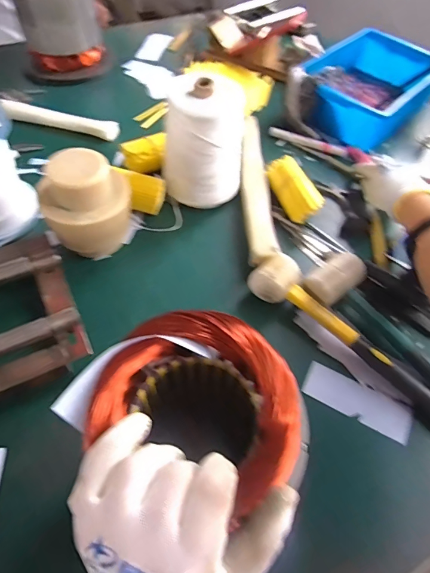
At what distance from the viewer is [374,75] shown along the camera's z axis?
0.883 meters

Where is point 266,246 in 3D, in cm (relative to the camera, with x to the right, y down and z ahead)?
(7.1, -5.6, 52.6)

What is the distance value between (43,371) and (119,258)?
191mm

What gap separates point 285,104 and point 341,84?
20.1 centimetres

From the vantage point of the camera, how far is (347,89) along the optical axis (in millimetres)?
822

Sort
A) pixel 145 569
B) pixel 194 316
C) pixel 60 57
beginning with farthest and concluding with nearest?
pixel 60 57
pixel 194 316
pixel 145 569

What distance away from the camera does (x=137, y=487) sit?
201 mm

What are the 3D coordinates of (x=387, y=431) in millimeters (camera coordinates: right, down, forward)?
(193, 163, 425)

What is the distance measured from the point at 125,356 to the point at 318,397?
27.4cm

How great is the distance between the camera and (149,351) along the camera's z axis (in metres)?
0.272

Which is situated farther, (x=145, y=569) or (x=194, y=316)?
(x=194, y=316)

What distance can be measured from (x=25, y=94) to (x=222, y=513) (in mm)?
800

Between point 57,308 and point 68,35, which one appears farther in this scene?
point 68,35

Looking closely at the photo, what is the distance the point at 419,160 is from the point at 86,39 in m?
0.730

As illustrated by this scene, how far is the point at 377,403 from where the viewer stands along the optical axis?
17.30 inches

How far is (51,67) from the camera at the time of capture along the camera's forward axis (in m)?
0.824

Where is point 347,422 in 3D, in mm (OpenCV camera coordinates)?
(151, 156, 432)

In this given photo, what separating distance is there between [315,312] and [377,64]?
71.0 centimetres

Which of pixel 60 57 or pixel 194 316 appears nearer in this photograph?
pixel 194 316

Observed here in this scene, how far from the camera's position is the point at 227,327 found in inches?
10.50

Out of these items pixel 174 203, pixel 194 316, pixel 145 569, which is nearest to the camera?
pixel 145 569

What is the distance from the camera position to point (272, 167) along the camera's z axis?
0.626 meters

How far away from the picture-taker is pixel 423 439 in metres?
0.424
